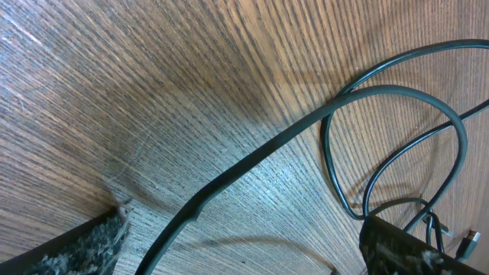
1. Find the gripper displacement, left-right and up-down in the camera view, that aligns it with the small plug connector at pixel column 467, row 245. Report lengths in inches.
11.3 inches to the right / 7.5 inches down
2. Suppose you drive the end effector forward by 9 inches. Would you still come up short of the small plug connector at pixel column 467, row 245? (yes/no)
no
